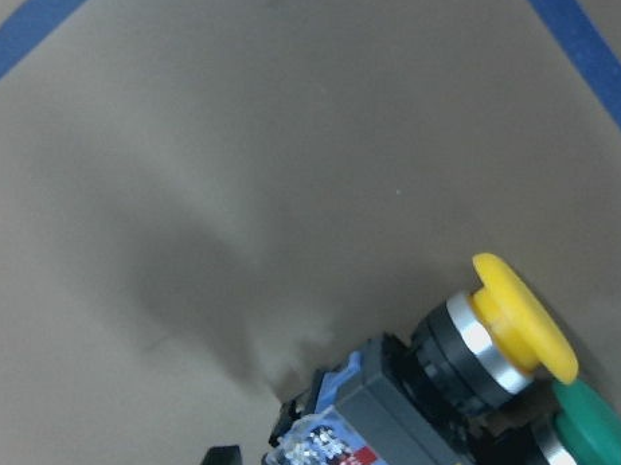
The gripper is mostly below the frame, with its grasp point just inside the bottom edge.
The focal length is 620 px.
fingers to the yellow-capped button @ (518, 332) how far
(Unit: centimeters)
4.0
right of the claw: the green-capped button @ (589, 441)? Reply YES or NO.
YES
